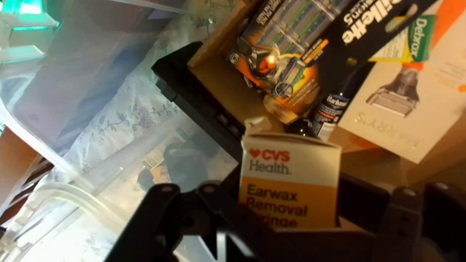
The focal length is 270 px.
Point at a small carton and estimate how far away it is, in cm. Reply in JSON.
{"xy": [285, 190], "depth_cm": 12.8}
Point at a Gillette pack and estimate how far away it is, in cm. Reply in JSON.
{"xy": [309, 39], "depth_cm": 29.9}
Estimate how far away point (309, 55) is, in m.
0.307
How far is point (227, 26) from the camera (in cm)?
28.9
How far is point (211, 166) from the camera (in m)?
0.449
